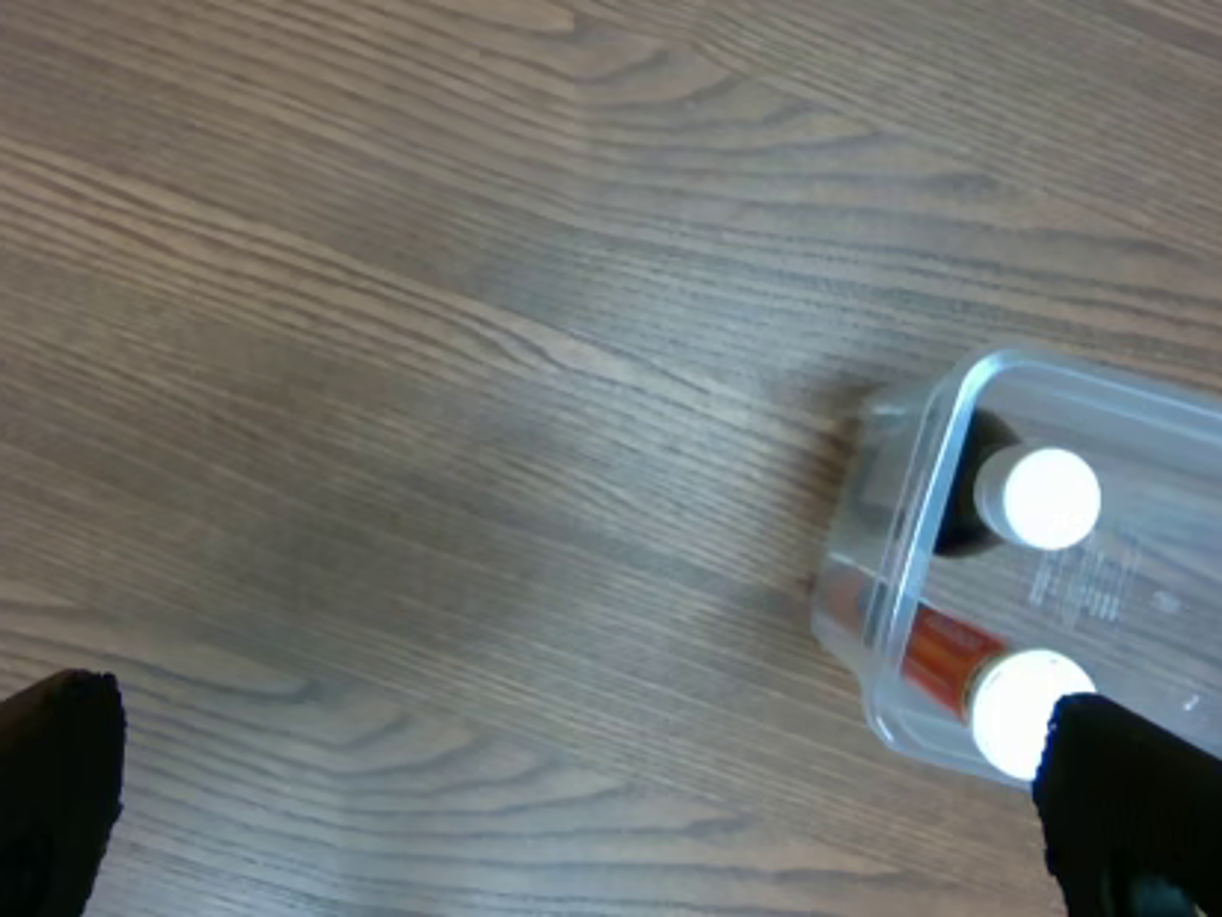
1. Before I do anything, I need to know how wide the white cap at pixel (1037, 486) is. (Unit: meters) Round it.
That'd be about 0.04m.
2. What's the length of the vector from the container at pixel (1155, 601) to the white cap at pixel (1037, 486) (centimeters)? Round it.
Somewhere around 16cm.
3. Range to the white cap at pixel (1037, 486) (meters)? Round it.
0.29m.
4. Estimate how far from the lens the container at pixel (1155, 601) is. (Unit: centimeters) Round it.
The depth is 40cm.
